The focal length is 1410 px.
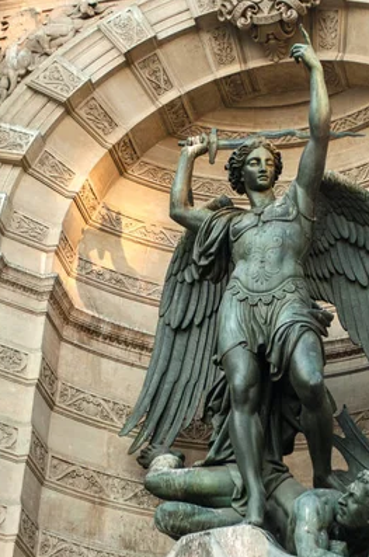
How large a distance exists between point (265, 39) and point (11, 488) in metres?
4.12

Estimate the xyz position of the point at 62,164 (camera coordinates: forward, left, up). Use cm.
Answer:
(1079, 93, 86)

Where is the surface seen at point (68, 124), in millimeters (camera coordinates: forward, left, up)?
(10939, 895, 1185)

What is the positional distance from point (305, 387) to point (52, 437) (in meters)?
2.48

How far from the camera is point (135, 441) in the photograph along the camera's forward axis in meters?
9.18

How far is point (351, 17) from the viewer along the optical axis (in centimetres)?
1093

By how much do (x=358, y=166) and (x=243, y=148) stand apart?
89.3 inches

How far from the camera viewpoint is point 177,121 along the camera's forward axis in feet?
37.3

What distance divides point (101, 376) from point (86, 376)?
4.9 inches

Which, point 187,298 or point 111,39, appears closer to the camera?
point 187,298

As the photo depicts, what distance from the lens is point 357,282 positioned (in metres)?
9.35

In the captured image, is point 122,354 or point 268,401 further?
point 122,354

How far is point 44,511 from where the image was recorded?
31.0ft

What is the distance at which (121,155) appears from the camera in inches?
440

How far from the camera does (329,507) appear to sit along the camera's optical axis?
7.40 metres

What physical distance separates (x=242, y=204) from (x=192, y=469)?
12.1ft

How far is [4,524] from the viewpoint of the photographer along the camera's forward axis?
902 cm

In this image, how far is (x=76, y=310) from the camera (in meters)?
10.3

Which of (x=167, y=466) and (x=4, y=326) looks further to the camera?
(x=4, y=326)

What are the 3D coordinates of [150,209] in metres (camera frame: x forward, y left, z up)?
(11.34, 0.27, 0.55)

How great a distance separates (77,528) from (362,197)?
293 centimetres
